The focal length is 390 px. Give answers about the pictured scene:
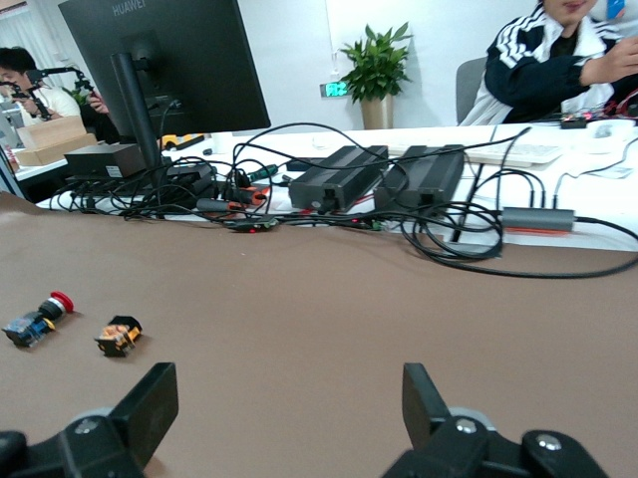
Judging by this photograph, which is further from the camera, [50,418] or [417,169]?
[417,169]

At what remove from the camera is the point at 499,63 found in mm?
1220

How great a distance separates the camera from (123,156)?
1.002 metres

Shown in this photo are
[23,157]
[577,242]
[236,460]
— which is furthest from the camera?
[23,157]

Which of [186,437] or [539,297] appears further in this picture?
[539,297]

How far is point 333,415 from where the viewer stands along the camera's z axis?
34.5 cm

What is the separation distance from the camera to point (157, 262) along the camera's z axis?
2.190 ft

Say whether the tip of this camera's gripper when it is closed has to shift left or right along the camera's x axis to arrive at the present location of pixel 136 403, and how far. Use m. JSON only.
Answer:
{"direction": "left", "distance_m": 0.048}

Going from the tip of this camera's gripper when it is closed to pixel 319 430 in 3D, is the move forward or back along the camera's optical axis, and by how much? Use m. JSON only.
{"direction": "forward", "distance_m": 0.170}

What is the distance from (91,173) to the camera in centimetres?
105.5

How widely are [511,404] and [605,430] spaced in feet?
0.212

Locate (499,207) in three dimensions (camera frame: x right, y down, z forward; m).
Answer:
(0.296, -0.060, 0.641)

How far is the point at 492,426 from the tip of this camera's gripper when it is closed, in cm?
22.7

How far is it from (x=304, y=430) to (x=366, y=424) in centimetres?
5.4

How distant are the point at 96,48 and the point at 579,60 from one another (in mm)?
1204

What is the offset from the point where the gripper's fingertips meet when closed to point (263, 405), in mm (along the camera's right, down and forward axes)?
(-45, 93, 203)

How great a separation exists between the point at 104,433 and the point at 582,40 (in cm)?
169.2

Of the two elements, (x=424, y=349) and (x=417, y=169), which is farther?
(x=417, y=169)

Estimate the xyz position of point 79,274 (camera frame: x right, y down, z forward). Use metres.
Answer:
(-0.428, 0.054, 0.677)

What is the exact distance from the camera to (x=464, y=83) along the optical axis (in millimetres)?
1600

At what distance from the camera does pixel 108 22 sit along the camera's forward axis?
0.837m

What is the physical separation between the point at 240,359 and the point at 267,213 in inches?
13.82

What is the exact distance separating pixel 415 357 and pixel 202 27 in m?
0.712

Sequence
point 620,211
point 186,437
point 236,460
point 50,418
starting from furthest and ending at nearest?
point 620,211 > point 50,418 > point 186,437 > point 236,460

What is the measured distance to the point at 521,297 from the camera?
440 mm

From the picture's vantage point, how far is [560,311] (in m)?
0.412

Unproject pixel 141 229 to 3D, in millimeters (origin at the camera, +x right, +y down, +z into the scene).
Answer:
(-384, -30, 817)
